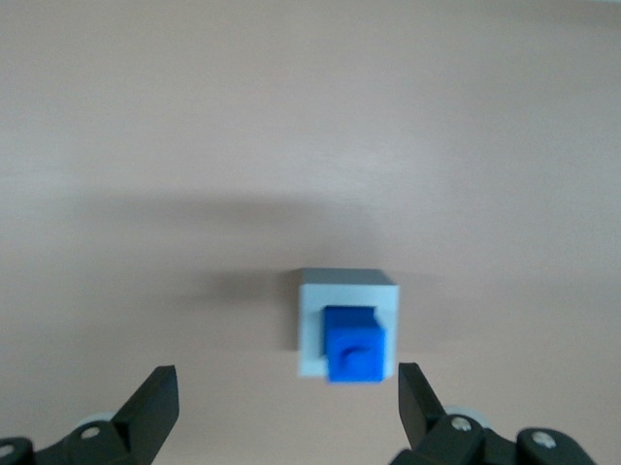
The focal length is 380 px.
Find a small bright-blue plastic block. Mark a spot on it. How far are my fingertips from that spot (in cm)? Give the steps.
Where the fingertips would meet: pixel (291, 361), depth ≈ 15.5 cm
Small bright-blue plastic block: pixel (354, 338), depth ≈ 29.7 cm
Ahead = object depth − fingertip depth = 29.7 − 15.5 = 14.2 cm
Right of the fingertips ≈ 4.1 cm
Down from the fingertips ≈ 3.1 cm
Distance = √(ahead² + right² + down²) = √(14.2² + 4.1² + 3.1²) = 15.1 cm
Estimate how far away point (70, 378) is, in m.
0.427
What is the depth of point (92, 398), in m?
0.430
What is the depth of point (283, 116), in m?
0.410
